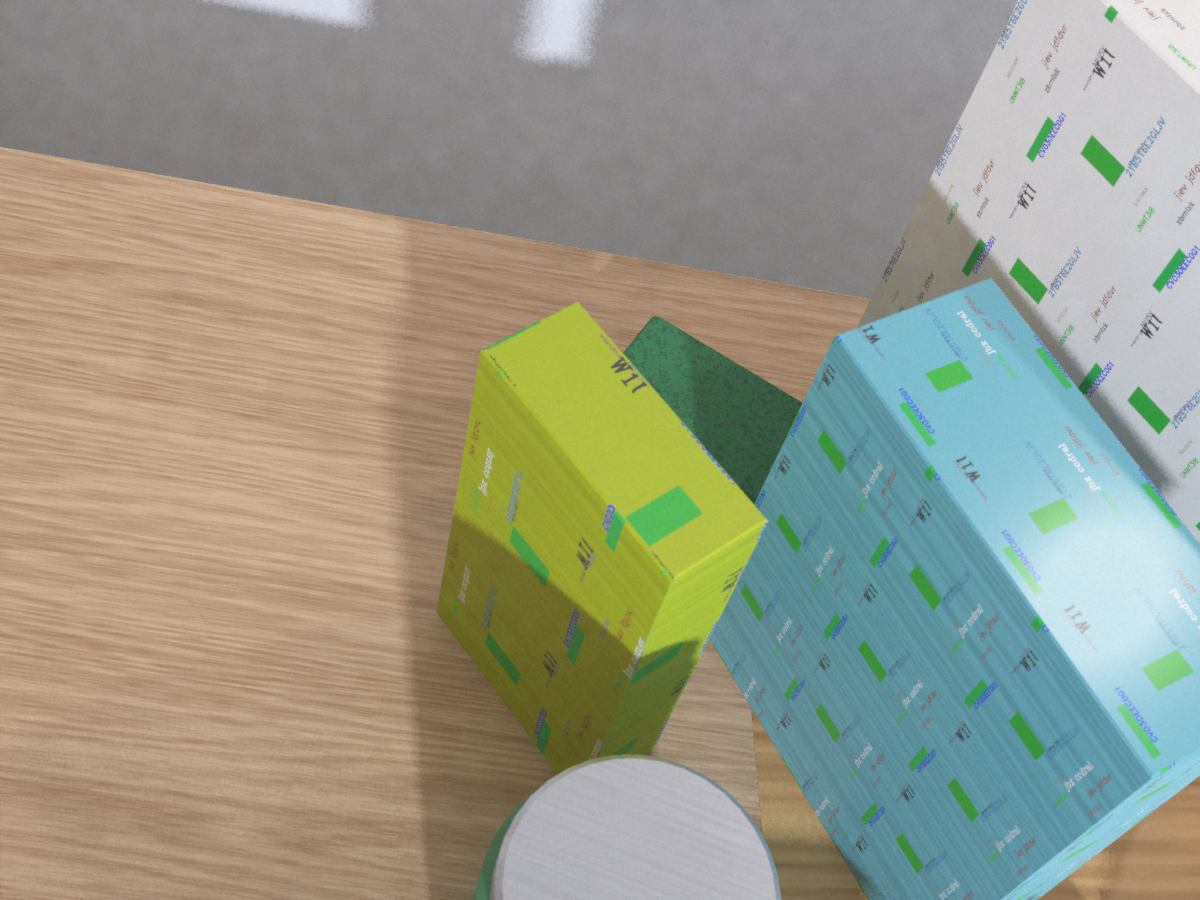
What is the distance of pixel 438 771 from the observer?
1.985ft

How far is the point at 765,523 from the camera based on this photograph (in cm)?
47.4

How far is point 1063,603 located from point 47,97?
0.838 meters

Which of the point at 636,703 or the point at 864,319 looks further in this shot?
the point at 864,319

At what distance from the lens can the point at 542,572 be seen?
531 millimetres

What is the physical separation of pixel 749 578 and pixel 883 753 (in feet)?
0.279

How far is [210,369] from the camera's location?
2.247 feet

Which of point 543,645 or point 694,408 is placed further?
point 694,408

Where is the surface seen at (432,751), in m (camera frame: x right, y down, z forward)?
(-0.064, 0.115, 0.609)

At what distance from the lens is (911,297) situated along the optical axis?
0.615 metres

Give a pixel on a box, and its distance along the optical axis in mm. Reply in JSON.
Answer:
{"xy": [966, 611], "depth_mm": 478}

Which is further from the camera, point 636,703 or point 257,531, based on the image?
point 257,531

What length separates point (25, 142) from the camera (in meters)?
1.102

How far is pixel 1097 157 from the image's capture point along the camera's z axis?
1.663 ft

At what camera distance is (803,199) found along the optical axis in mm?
1081

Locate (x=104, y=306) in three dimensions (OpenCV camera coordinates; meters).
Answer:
(-0.216, -0.063, 0.693)

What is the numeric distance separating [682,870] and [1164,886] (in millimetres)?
277

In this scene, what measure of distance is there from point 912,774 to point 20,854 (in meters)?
0.314
